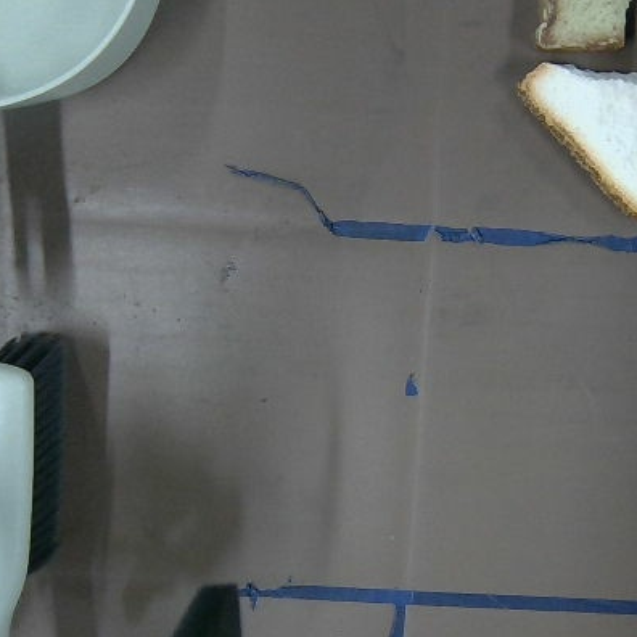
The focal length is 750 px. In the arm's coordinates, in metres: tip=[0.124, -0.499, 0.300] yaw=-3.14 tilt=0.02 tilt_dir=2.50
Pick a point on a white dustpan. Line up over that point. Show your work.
White dustpan: pixel (0, 26)
Where the gripper would land: (423, 363)
Error right in the picture ≈ -0.237 m
Error up in the picture ≈ 0.202 m
Picture right, in the arm's axes = (cos(yaw), sin(yaw)) = (cos(-3.14), sin(-3.14)) = (-1.000, -0.002)
Picture up, in the arm's axes = (-sin(yaw), cos(yaw)) = (0.002, -1.000)
Move = error right × picture right + error up × picture up = -0.237 × (-1.000, -0.002) + 0.202 × (0.002, -1.000) = (0.237, -0.202) m
Target = tip + move = (0.124, -0.499) + (0.237, -0.202) = (0.361, -0.701) m
Length of the move = √(0.237² + (-0.202)²) = 0.311 m
Lined up before moving (within 0.02 m)? 0.311 ≥ 0.02, so no
